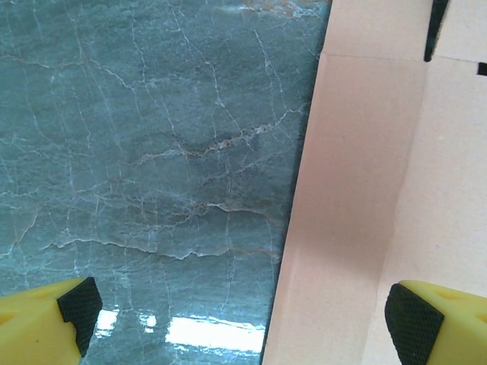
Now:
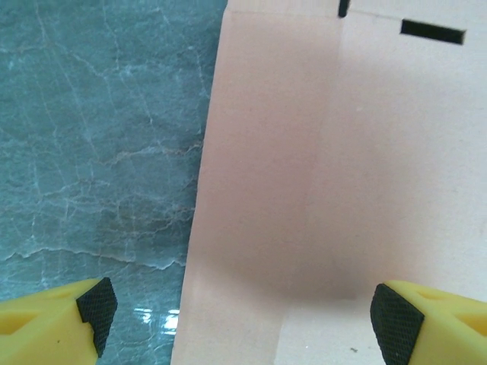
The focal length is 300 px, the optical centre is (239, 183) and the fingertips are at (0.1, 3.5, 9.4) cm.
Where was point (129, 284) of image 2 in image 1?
[151, 272]
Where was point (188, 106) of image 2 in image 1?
[205, 113]
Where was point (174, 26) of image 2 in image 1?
[193, 44]
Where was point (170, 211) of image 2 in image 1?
[189, 206]
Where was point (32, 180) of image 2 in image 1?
[67, 179]
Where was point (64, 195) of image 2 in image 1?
[95, 192]
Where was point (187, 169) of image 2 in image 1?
[204, 169]
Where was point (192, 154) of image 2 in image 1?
[208, 156]
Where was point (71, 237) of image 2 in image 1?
[100, 230]
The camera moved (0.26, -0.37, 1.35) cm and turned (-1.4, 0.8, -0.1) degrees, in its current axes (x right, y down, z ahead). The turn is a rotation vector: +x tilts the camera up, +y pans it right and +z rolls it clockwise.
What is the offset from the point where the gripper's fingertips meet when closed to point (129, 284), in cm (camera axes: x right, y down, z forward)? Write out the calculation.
Match in image 1: (151, 272)
Lens distortion: small
Corrected for the turn = (151, 272) rotated by (1.4, -0.8, 0.1) degrees = (147, 264)
Parallax in y = 264 - 284 = -20 px
Pixels from centre = 264 - 183 = 81 px
Depth = (focal length * move down - pixels from centre * move ahead) / parallax = (300 * (-0.37) - 81 * 1.35) / (-20) = (-111 - 109.35) / (-20) = -220.35 / (-20) = 11.0 cm
Right of the camera = (x - centre x) * depth / focal length = (129 - 239) * 11.0 / 300 = -4.0 cm
Down from the camera = (y - centre y) * depth / focal length = (284 - 183) * 11.0 / 300 = 3.7 cm
Offset = (right, down, depth) - fingertips = (-4.0, 3.7, 11.0) - (0.1, 3.5, 9.4) = (-4.1, 0.2, 1.6) cm
Between the fingers? maybe
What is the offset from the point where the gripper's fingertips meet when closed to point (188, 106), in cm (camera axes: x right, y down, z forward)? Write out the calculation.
Match in image 1: (205, 113)
Lens distortion: small
Corrected for the turn = (205, 113) rotated by (1.4, -0.8, 0.1) degrees = (201, 105)
Parallax in x = 201 - 188 = 13 px
Pixels from centre = 201 - 239 = -38 px
Depth = (focal length * move right - pixels from centre * move ahead) / parallax = (300 * 0.26 - (-38) * 1.35) / 13 = (78 - (-51.3)) / 13 = 129.3 / 13 = 9.9 cm
Right of the camera = (x - centre x) * depth / focal length = (188 - 239) * 9.9 / 300 = -1.7 cm
Down from the camera = (y - centre y) * depth / focal length = (106 - 183) * 9.9 / 300 = -2.5 cm
Offset = (right, down, depth) - fingertips = (-1.7, -2.5, 9.9) - (0.1, 3.5, 9.4) = (-1.8, -6.0, 0.5) cm
Between the fingers? no
